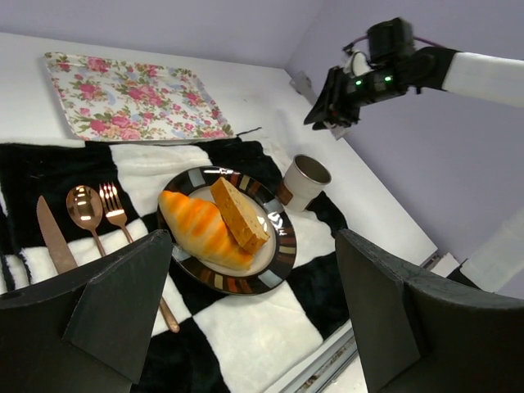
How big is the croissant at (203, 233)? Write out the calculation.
Actual size ≈ 12.4 cm
Edge pixels: (173, 192), (228, 267)
Size in pixels = √((228 − 173)² + (267 − 192)²) = 93 px
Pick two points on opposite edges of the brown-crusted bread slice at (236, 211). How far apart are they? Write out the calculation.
Actual size ≈ 11.3 cm
Edge pixels: (218, 179), (258, 249)
Size in pixels = √((258 − 218)² + (249 − 179)²) = 81 px
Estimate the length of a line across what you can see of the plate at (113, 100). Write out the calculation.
Actual size ≈ 29.1 cm
Edge pixels: (58, 94), (221, 113)
Size in pixels = √((221 − 58)² + (113 − 94)²) = 164 px
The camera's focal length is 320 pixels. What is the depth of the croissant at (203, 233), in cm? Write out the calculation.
Distance = focal length × actual size / size in pixels = 320 × 12.4 / 93 = 42.7 cm
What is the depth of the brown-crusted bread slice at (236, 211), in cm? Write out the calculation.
Distance = focal length × actual size / size in pixels = 320 × 11.3 / 81 = 44.6 cm
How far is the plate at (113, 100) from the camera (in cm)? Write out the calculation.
Distance = focal length × actual size / size in pixels = 320 × 29.1 / 164 = 56.8 cm
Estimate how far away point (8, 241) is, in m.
0.329
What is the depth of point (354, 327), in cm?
12.2
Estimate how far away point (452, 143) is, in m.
0.746
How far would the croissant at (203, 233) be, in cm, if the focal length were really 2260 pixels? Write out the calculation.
Distance = focal length × actual size / size in pixels = 2260 × 12.4 / 93 = 301.3 cm
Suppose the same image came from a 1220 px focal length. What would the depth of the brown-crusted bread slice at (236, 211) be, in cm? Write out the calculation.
Distance = focal length × actual size / size in pixels = 1220 × 11.3 / 81 = 170.2 cm
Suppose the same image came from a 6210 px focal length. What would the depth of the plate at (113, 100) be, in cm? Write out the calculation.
Distance = focal length × actual size / size in pixels = 6210 × 29.1 / 164 = 1101.9 cm
